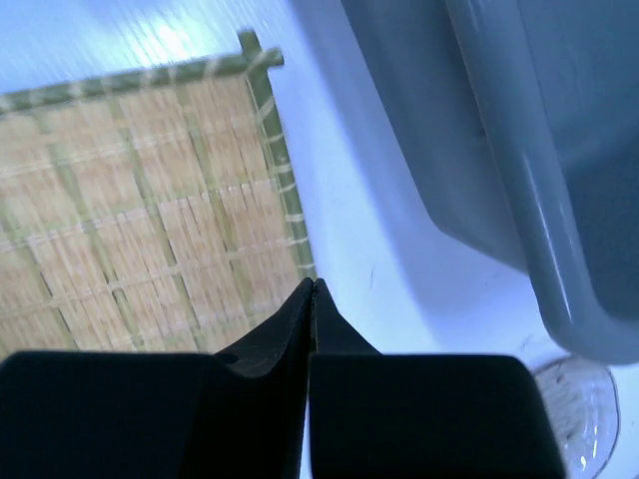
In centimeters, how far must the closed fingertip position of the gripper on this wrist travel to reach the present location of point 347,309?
13.6

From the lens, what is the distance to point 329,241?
0.267 meters

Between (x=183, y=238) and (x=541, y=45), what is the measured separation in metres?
0.291

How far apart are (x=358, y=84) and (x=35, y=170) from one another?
19.5 centimetres

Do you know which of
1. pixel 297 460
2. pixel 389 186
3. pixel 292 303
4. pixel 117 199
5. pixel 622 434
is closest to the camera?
pixel 297 460

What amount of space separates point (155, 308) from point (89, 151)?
0.326ft

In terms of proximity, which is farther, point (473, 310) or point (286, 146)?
point (473, 310)

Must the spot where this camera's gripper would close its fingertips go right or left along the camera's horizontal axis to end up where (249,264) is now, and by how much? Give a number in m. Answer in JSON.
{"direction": "left", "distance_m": 0.045}

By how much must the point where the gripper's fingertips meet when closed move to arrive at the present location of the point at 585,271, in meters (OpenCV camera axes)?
(0.105, -0.005, 0.001)

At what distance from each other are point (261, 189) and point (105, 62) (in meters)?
0.109

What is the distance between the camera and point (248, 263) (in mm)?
253

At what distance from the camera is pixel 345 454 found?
1.14 inches

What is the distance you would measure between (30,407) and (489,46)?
145mm

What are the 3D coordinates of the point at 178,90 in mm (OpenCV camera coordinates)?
(-87, -85, 225)

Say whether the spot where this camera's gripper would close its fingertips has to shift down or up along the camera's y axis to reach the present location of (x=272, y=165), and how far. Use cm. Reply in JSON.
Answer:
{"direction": "up", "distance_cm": 6.4}

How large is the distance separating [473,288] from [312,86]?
195mm

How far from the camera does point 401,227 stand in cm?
28.1

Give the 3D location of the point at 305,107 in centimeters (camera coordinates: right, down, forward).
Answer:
(-1.5, -8.2, 24.8)

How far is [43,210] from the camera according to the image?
0.215 m

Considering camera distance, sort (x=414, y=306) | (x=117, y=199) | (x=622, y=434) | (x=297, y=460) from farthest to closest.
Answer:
1. (x=622, y=434)
2. (x=414, y=306)
3. (x=117, y=199)
4. (x=297, y=460)

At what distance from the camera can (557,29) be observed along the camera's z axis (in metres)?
0.290

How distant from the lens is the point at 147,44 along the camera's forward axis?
217 mm

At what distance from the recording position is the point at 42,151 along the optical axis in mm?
211

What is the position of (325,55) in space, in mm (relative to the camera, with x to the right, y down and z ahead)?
(-2, -114, 246)

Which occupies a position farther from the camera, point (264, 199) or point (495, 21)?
point (264, 199)

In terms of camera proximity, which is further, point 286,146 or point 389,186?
point 389,186

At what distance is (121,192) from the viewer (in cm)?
22.5
